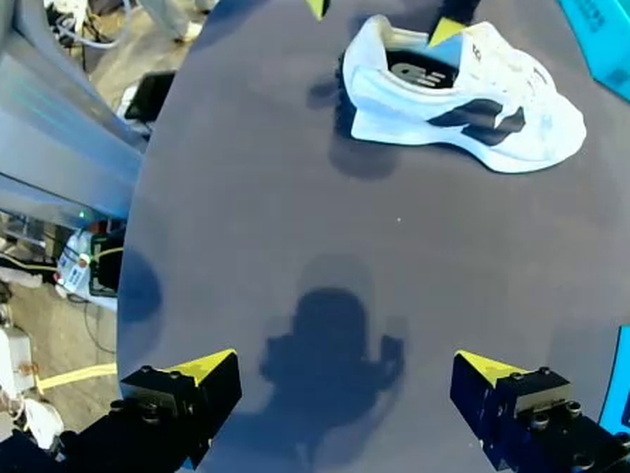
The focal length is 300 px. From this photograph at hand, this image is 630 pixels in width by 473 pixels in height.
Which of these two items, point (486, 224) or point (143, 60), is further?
point (143, 60)

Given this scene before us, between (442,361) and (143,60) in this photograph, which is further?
(143,60)

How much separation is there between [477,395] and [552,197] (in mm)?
310

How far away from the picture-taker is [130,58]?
4.469 ft

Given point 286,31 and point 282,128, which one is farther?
point 286,31

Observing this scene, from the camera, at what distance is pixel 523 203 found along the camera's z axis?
26.7cm

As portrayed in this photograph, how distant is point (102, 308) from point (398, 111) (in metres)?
1.46

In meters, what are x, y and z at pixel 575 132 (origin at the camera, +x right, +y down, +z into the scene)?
(0.283, -0.121, 0.220)

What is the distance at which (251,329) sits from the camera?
27.6cm

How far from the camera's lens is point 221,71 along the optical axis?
0.33 meters

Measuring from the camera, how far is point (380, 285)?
270 millimetres

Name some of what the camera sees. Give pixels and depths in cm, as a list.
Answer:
- shoe (460,99): 20.3 cm

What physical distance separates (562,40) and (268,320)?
0.64 m

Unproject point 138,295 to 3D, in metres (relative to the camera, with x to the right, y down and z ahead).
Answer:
(-0.204, 0.064, 0.293)

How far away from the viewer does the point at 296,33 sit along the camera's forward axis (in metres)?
0.33

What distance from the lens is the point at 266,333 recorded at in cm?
27.4

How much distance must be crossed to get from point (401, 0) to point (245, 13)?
0.23 m

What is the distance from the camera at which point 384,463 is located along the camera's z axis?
9.42 inches
